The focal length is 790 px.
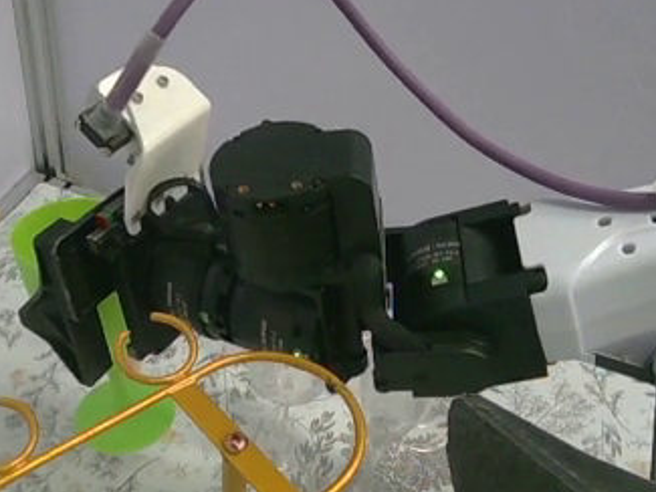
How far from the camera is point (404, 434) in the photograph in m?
0.712

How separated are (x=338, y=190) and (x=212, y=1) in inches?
20.26

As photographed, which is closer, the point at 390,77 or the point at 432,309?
the point at 432,309

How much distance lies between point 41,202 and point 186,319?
1.817ft

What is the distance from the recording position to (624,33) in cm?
68.4

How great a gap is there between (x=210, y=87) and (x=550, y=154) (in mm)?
345

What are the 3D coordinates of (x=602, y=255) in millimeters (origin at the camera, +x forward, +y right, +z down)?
(342, 113, 5)

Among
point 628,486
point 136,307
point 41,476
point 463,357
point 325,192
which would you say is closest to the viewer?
point 628,486

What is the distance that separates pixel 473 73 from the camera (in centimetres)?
74.2

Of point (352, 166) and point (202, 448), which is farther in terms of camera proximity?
point (202, 448)

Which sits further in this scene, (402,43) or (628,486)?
(402,43)

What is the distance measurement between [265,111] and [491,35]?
0.789 ft

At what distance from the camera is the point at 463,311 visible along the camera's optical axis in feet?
1.132

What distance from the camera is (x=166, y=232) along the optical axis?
40.0cm

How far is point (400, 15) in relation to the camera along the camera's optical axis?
2.391 ft

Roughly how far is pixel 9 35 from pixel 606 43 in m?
0.591

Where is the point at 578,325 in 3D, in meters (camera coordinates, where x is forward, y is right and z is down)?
(0.344, 0.104, 0.034)

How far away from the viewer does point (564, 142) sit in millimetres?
755

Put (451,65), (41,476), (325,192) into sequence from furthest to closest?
(451,65) > (41,476) > (325,192)

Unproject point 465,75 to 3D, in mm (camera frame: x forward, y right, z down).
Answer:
(745, 121, -153)

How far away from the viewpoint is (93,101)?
0.369m

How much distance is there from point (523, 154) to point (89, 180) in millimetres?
517

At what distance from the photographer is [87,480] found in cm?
62.7
